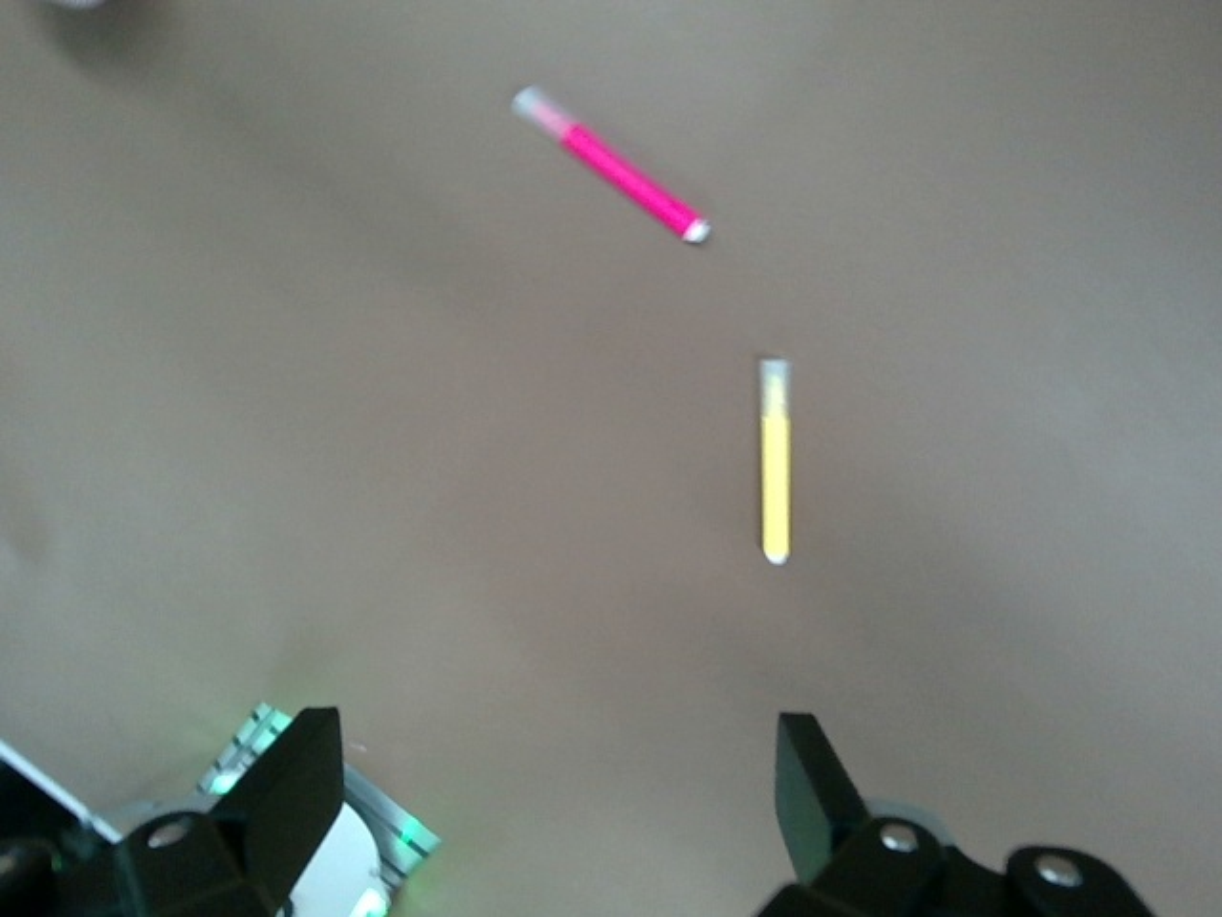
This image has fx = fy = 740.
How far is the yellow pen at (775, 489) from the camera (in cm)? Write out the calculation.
Physical size ≈ 13.5 cm
Edge pixels: (775, 360), (775, 564)
Size in pixels = 564 − 360 = 204 px
Distance = focal length × physical size / size in pixels = 740 × 13.5 / 204 = 49.0 cm
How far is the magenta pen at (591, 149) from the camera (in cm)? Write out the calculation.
Physical size ≈ 13.9 cm
Edge pixels: (517, 93), (706, 236)
Size in pixels = √((706 − 517)² + (236 − 93)²) = 237 px
Distance = focal length × physical size / size in pixels = 740 × 13.9 / 237 = 43.4 cm
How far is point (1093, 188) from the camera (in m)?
0.39
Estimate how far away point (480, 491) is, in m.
0.52
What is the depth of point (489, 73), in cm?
43.2
